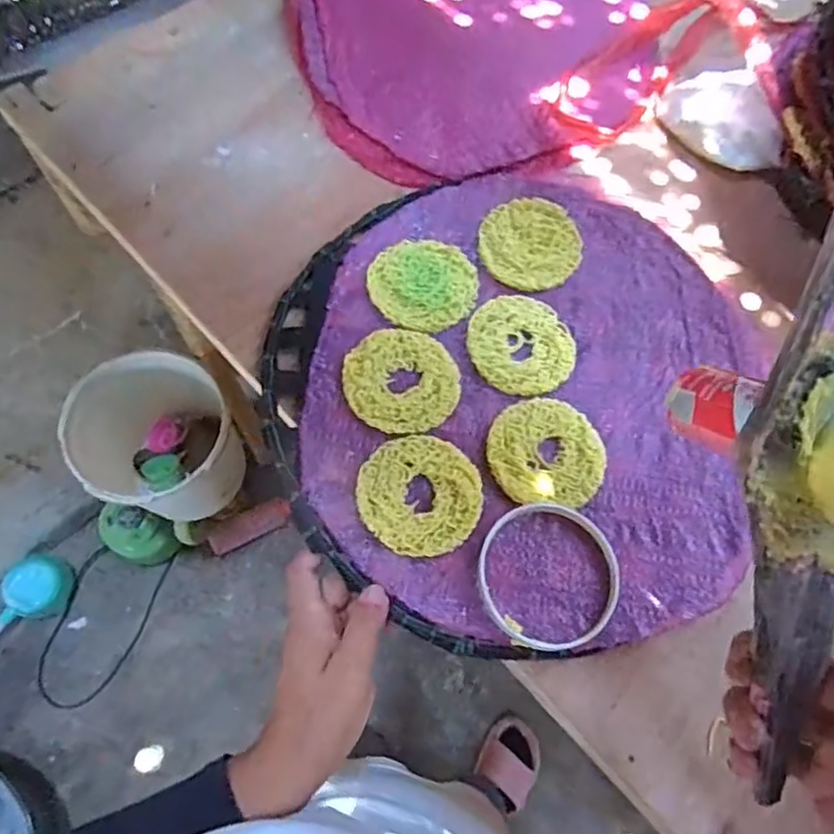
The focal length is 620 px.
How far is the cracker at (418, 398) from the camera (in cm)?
43.8
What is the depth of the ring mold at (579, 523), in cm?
39.1
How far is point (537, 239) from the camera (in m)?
0.480
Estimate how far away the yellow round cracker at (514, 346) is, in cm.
45.6
